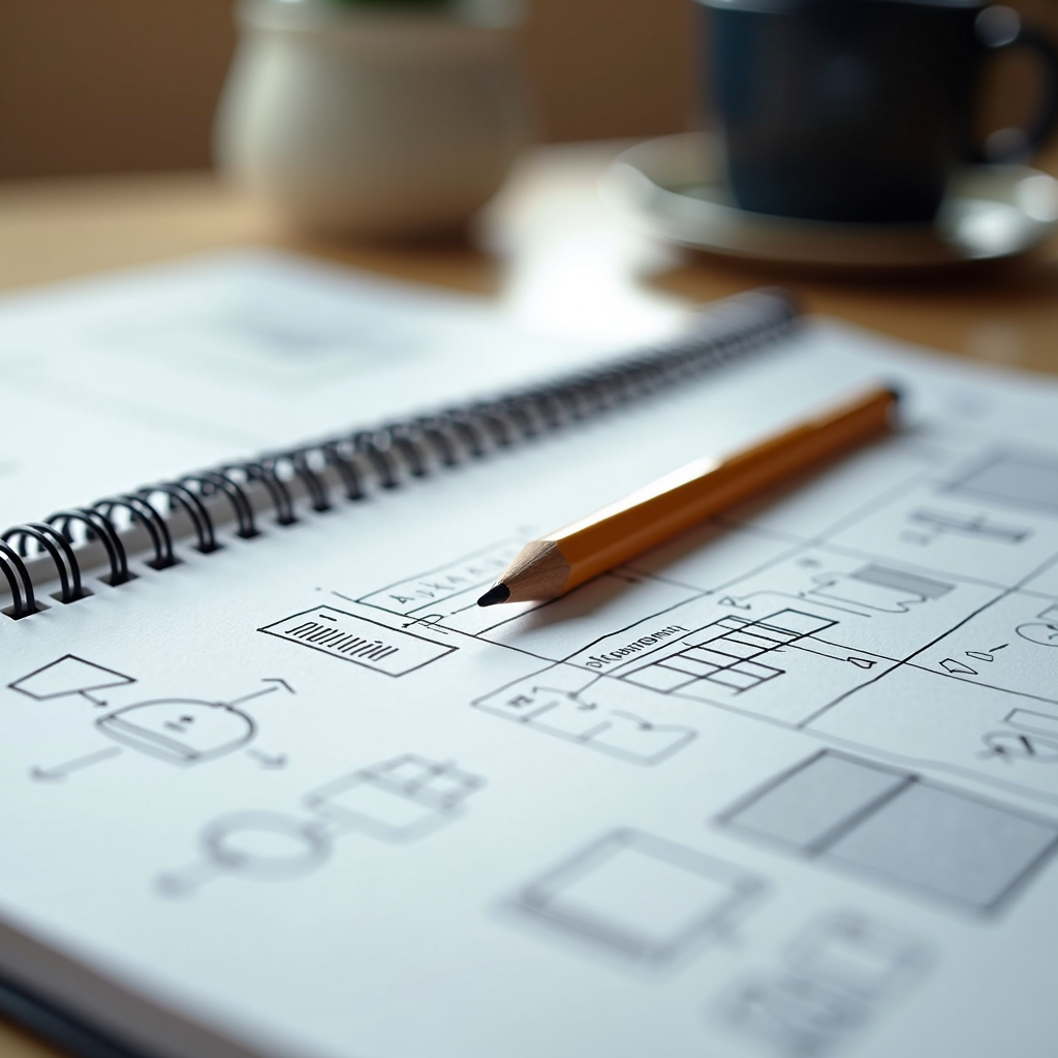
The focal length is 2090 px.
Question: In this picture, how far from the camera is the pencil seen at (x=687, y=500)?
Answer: 33.8 cm.

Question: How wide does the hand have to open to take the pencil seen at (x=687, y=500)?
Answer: 0.8 cm.

